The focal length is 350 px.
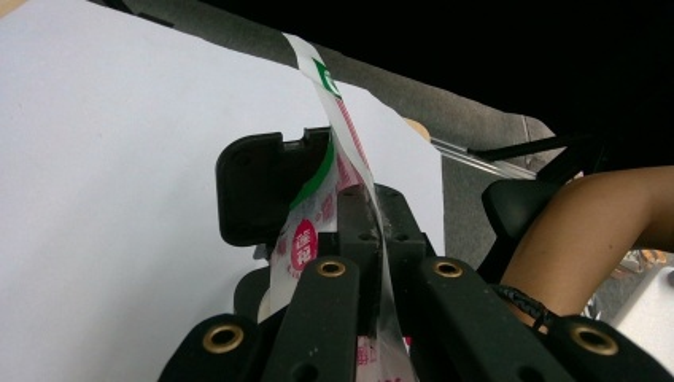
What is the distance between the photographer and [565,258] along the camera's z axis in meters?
0.31

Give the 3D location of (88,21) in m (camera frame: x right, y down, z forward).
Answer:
(-0.283, -0.193, 0.390)

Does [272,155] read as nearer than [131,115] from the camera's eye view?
Yes

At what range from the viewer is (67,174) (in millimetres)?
288

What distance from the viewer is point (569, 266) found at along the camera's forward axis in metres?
0.30

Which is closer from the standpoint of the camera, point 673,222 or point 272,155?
point 272,155

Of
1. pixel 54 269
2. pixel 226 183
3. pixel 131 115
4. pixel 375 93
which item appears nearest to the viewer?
pixel 226 183

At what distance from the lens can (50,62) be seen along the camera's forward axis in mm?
345

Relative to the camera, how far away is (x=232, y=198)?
6.57 inches

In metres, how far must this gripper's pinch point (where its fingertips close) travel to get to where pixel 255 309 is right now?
0.11

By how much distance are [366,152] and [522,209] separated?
192mm

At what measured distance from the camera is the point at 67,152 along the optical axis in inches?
11.76

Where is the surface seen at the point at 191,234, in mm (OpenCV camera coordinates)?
(-122, 36, 288)

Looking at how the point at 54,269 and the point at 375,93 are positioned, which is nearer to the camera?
the point at 54,269

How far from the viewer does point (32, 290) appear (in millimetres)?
237

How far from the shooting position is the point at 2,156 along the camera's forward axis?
0.925ft

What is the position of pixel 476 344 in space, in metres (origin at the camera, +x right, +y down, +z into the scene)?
(0.021, 0.023, 0.052)

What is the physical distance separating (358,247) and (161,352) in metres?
0.22

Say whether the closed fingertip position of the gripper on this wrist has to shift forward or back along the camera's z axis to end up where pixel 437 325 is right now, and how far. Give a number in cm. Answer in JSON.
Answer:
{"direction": "back", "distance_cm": 5.2}

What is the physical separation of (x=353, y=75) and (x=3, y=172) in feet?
4.42

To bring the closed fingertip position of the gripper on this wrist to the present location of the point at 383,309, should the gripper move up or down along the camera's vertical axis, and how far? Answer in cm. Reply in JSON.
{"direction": "down", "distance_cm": 2.0}

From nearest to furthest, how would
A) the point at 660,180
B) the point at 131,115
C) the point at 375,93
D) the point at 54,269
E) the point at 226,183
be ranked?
the point at 226,183 → the point at 54,269 → the point at 131,115 → the point at 660,180 → the point at 375,93

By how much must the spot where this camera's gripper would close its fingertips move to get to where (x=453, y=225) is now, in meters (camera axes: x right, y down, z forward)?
(0.395, 0.110, 1.080)

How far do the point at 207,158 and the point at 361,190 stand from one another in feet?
0.85

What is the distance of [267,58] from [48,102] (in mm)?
1139

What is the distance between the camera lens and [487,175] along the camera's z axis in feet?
4.49

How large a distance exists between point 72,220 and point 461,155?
132.4cm
